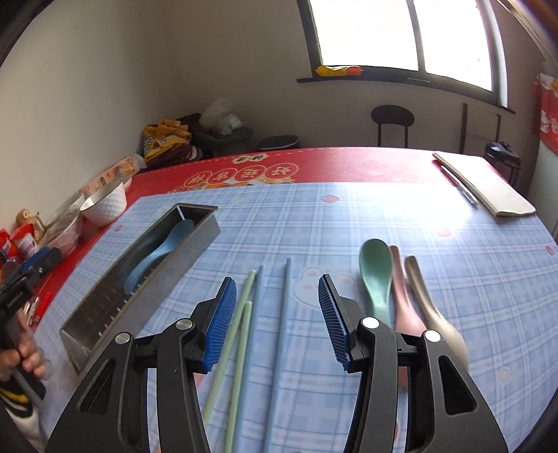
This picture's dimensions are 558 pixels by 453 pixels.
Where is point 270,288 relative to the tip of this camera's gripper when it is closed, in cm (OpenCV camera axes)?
(-0.6, 2.3, 9.2)

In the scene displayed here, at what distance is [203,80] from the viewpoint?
104.2cm

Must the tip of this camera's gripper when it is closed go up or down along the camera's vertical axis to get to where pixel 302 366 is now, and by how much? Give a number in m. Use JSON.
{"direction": "down", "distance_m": 0.073}

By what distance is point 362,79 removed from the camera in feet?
2.883

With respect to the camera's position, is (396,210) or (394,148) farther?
(394,148)

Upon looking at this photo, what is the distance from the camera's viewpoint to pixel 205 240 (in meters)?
0.285

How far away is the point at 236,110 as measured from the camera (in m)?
1.101

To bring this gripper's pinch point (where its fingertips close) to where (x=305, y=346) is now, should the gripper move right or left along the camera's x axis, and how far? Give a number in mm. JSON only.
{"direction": "right", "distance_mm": 25}

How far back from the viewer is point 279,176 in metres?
0.432

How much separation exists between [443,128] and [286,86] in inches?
38.29

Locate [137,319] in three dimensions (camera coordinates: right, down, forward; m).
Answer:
(-0.152, 0.097, 0.189)

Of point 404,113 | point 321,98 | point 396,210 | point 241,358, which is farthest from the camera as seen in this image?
point 321,98

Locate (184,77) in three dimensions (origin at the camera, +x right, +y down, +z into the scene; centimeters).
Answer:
(-58.3, -99.4, 103.5)

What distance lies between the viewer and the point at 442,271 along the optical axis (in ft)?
0.606

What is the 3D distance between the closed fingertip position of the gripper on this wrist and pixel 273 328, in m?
0.075

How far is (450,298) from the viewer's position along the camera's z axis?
158mm

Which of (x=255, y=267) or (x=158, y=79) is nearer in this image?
(x=255, y=267)

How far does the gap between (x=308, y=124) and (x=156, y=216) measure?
102.9 centimetres

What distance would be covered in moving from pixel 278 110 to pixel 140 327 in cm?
123.0

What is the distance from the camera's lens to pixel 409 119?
85.2 centimetres

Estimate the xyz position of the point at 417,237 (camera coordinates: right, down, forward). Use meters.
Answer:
(0.182, 0.007, 0.232)

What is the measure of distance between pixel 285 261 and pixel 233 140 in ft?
3.156

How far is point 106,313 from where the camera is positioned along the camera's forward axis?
0.216 meters

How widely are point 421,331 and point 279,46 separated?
1.322m

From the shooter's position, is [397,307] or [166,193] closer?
[397,307]

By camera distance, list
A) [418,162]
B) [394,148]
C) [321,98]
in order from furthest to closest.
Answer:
[321,98] → [394,148] → [418,162]

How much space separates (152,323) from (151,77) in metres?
1.312
